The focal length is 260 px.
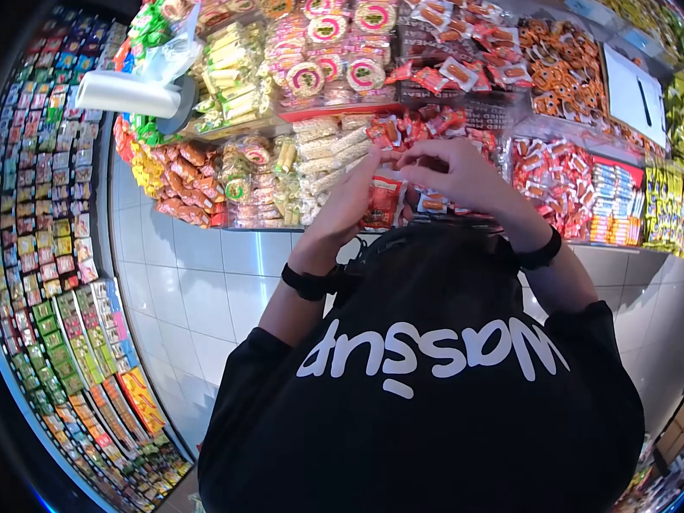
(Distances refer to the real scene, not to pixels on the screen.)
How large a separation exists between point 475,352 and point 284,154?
0.683 m

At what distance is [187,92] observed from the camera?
0.495 m

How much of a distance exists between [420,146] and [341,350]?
0.244 m

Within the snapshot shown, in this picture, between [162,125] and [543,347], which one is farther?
[162,125]

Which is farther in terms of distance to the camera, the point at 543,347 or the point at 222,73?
the point at 222,73

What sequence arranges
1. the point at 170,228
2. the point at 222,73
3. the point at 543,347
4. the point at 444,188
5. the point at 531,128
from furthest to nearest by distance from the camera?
1. the point at 170,228
2. the point at 531,128
3. the point at 222,73
4. the point at 444,188
5. the point at 543,347

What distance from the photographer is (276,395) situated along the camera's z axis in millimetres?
225

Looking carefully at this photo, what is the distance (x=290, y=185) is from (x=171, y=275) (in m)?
1.976

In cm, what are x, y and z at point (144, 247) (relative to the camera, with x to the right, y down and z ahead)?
(-193.4, -8.4, 203.4)

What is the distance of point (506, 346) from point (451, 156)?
8.11 inches

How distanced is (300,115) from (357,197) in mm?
400

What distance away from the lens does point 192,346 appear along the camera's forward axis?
6.782ft

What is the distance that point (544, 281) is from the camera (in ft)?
0.849

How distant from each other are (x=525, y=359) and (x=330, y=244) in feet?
0.816

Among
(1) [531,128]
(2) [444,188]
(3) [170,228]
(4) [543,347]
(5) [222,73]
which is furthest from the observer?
(3) [170,228]

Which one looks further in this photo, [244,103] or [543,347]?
[244,103]

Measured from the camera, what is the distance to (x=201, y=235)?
72.17 inches

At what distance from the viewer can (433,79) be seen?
15.23 inches

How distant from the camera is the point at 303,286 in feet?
1.101

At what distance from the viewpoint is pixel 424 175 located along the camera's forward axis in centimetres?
27.0

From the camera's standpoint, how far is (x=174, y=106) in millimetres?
504

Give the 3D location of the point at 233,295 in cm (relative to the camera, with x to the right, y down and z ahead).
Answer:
(-84.1, 29.6, 189.4)

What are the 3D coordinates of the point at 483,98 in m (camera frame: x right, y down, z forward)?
(0.294, -0.338, 0.425)
